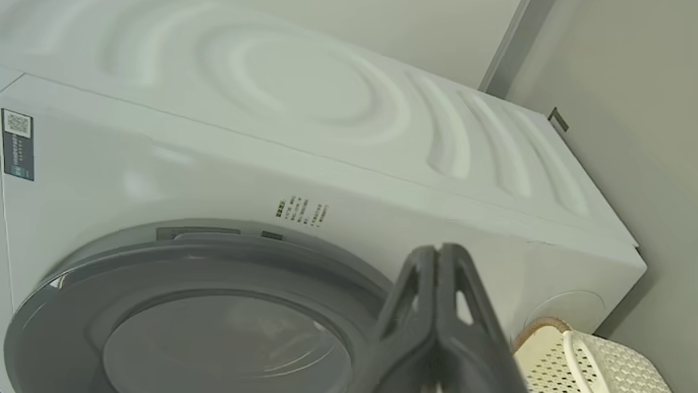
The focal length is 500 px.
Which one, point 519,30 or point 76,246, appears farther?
point 519,30

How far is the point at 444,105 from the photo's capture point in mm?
724

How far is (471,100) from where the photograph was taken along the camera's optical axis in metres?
0.784

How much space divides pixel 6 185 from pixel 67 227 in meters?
0.058

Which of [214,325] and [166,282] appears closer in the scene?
[166,282]

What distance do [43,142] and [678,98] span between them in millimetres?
710

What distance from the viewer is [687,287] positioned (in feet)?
1.697

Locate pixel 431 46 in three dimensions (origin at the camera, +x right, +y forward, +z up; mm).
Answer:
(172, 1032, 314)

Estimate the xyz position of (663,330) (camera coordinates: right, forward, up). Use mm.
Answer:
(369, 535, -160)

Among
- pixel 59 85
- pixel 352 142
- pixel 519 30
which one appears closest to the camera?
pixel 59 85

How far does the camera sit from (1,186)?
0.479 metres

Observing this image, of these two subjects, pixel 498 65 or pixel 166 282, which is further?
pixel 498 65

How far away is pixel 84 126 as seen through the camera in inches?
17.49

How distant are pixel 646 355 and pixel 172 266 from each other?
1.757ft

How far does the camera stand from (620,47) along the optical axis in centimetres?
76.3

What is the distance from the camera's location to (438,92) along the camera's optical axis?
75.5 centimetres

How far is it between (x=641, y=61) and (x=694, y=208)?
28.1cm

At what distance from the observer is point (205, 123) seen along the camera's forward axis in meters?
0.485

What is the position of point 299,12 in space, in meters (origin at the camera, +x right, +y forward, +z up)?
(-0.093, 0.999, 0.356)

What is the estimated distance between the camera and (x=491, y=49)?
1.034m

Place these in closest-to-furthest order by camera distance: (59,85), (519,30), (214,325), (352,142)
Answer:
(59,85)
(352,142)
(214,325)
(519,30)

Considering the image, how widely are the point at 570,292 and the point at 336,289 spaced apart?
11.14 inches

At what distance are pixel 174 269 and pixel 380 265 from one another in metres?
0.193
